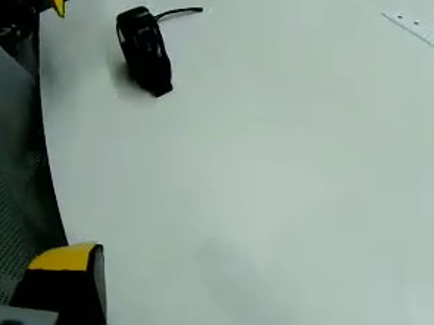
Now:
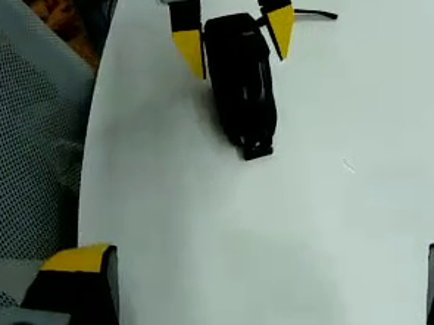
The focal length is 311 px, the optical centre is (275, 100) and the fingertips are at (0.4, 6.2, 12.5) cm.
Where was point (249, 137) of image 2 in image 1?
[157, 80]
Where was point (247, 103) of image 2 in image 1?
[150, 55]
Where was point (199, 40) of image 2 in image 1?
[115, 29]
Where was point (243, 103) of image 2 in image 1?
[147, 55]
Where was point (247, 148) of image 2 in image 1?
[155, 91]
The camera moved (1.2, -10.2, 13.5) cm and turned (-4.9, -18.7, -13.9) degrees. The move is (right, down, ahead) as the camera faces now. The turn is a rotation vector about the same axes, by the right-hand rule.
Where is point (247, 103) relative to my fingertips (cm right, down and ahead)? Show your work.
Same point in image 1: (150, 55)
Lens distortion: too large to triangulate
Depth ≈ 22.0 cm
Right of the camera = (x - centre x) · depth / focal length = (247 - 275) · 22.0 / 311 = -2.0 cm
Down from the camera = (y - centre y) · depth / focal length = (103 - 100) · 22.0 / 311 = 0.2 cm
Offset = (right, down, depth) - fingertips = (-2.0, 0.2, 22.0) - (0.4, 6.2, 12.5) = (-2.4, -6.0, 9.5) cm
Between the fingers? no
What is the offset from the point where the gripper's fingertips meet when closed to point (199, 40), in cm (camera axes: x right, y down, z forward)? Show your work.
Same point in image 1: (115, 29)
Lens distortion: too large to triangulate
Depth ≈ 21.5 cm
Right of the camera ≈ -5.4 cm
Down from the camera ≈ -4.3 cm
Offset = (right, down, depth) - fingertips = (-5.4, -4.3, 21.5) - (0.4, 6.2, 12.5) = (-5.8, -10.5, 9.0) cm
Between the fingers? no
